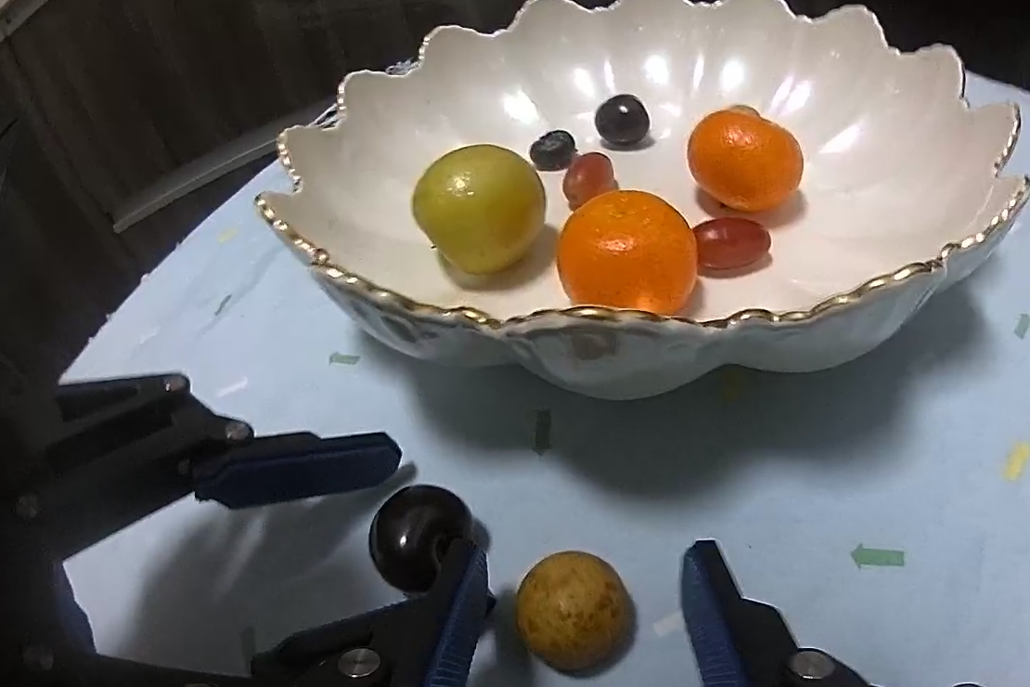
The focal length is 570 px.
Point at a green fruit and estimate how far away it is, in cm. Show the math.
Pixel: (479, 210)
Endpoints: (430, 243), (536, 170)
Apparent size = √((536 - 430)² + (243 - 170)²) = 129 px
True size ≈ 4.4 cm
Depth = focal length · true size / apparent size = 570 · 4.4 / 129 = 19.4 cm
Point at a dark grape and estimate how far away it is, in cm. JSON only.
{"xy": [623, 120], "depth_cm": 24.3}
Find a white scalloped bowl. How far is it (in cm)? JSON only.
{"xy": [852, 327], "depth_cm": 10.8}
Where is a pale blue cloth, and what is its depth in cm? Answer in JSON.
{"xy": [992, 551], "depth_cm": 12.1}
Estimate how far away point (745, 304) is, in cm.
17.9
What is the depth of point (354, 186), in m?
0.21
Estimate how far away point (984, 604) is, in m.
0.11
